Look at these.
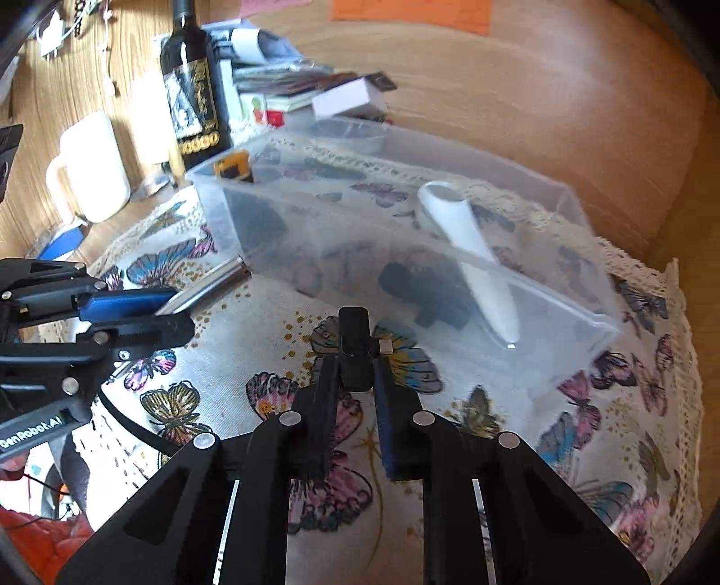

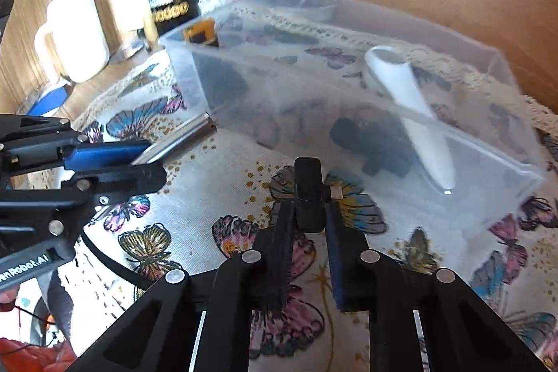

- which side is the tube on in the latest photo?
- Left
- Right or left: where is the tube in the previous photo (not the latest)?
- Left
